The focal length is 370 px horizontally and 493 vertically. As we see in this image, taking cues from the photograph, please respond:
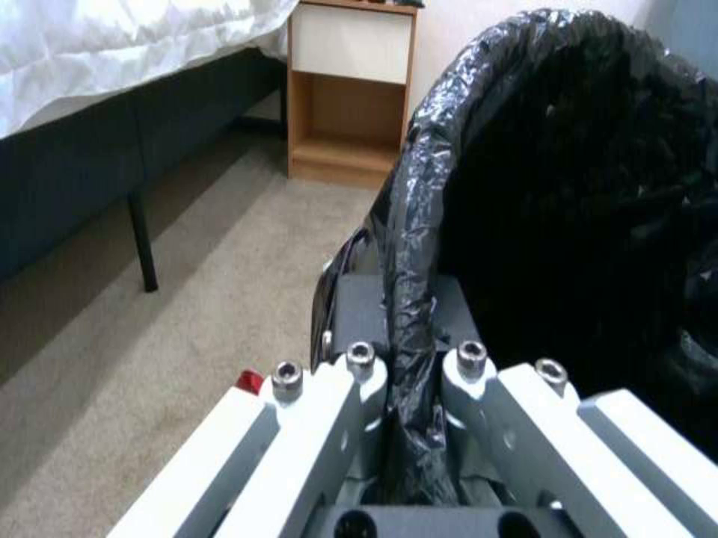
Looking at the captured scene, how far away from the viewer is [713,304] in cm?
17.3

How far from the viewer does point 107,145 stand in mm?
585

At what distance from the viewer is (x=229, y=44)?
83.0cm

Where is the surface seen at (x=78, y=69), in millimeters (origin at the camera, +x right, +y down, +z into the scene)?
(-366, -195, 470)

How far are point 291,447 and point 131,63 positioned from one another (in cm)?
63.7

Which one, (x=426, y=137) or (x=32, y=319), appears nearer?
(x=426, y=137)

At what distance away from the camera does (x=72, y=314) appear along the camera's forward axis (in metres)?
0.702

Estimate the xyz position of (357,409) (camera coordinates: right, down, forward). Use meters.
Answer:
(0.000, 0.025, 0.084)

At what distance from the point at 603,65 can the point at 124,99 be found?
0.699m

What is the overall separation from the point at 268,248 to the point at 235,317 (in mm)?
228

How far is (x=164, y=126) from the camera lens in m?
0.725

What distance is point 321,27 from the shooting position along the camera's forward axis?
1104 millimetres

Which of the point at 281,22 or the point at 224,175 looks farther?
the point at 224,175

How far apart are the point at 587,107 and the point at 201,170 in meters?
1.284

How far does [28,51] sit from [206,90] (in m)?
0.494

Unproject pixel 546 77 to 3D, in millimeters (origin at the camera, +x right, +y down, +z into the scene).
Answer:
(75, -57, 144)

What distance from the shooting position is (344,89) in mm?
1448

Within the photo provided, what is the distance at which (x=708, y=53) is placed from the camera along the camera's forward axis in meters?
1.186

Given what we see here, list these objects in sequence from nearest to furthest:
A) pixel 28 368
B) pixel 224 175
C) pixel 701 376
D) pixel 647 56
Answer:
pixel 647 56, pixel 701 376, pixel 28 368, pixel 224 175

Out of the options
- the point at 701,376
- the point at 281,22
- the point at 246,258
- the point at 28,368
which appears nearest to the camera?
the point at 701,376

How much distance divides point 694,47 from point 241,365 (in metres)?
1.582

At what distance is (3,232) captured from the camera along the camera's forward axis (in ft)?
1.439

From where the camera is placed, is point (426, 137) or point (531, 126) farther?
point (531, 126)
